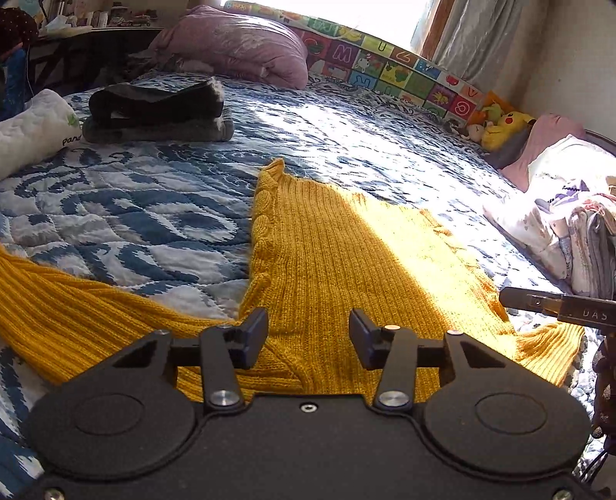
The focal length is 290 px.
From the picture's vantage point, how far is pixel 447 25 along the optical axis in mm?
1202

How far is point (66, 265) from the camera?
0.16 m

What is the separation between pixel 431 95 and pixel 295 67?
976 mm

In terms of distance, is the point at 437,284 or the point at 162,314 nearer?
the point at 162,314

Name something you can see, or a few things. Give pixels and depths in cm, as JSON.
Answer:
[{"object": "blue-and-white quilted bedspread", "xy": [134, 215], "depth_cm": 22.9}, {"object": "mustard-yellow ribbed knit sweater", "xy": [327, 262], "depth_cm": 24.6}, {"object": "pink duvet", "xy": [239, 42], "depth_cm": 89.3}, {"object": "yellow plush toy", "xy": [504, 127], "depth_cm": 136.2}]

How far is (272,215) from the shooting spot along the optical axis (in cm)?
27.2

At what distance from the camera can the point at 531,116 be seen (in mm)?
1264

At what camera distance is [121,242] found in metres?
0.20

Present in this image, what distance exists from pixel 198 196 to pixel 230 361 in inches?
9.46

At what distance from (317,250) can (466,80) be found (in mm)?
1832

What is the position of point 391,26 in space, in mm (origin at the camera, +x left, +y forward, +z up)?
(-492, 1289, 1330)

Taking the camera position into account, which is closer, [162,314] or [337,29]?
[162,314]

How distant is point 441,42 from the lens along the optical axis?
128.8 cm

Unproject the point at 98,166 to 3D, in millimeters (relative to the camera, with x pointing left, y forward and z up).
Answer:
(256, 269, 99)

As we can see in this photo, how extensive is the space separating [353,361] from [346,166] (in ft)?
1.22

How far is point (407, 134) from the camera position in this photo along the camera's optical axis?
1.05 meters

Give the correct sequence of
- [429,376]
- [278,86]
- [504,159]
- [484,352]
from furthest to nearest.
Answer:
[504,159] > [278,86] > [429,376] > [484,352]

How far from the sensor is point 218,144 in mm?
414
